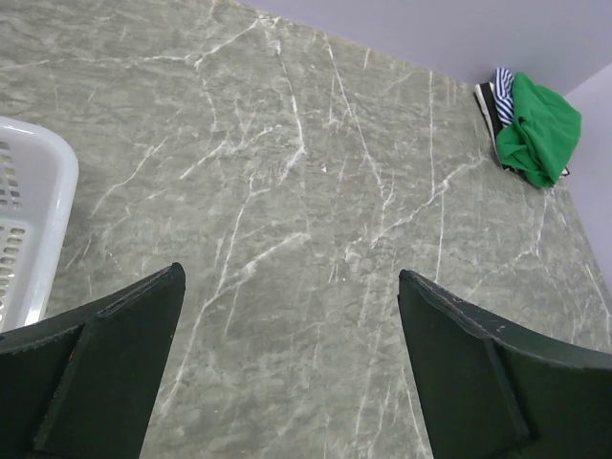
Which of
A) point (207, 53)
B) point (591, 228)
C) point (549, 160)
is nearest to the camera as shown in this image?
point (207, 53)

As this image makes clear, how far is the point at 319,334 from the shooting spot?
1.398 ft

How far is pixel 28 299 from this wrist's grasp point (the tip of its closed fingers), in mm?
193

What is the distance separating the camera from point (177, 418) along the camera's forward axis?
0.34 metres

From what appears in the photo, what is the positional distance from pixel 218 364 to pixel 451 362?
314 millimetres

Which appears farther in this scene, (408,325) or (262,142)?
(262,142)

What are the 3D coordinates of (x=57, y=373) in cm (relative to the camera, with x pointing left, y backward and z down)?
(5.0, -7.5, 2.9)

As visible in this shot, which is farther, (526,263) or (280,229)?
(526,263)

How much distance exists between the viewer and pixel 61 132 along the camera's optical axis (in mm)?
392

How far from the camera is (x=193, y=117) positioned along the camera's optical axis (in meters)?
0.47

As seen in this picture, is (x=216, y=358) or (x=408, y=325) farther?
(x=216, y=358)

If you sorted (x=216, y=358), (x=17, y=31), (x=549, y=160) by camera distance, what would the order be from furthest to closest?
(x=549, y=160)
(x=17, y=31)
(x=216, y=358)

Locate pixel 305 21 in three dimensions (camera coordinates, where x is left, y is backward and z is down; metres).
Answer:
(-0.002, -0.634, -0.359)

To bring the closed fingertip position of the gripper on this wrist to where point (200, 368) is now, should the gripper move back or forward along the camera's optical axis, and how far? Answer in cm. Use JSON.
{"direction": "forward", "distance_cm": 21.1}

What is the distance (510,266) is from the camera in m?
0.61

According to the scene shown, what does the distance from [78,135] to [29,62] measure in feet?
0.33

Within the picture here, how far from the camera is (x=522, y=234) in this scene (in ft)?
2.18

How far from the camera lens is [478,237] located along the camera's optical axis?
0.61 m

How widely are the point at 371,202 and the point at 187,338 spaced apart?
31.0 centimetres

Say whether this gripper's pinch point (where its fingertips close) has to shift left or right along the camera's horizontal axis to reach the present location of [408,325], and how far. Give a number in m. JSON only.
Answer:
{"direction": "right", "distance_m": 0.044}

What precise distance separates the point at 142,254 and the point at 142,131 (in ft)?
0.50

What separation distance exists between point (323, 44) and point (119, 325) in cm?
64.5

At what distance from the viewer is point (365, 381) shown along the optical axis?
428 millimetres

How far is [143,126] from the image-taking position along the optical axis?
1.427 ft

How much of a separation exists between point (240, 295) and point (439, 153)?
1.454 ft

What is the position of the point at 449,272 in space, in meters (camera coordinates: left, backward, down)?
(-0.214, -0.551, 0.059)

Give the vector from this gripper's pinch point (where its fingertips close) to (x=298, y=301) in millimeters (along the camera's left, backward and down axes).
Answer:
(1, -282, 62)
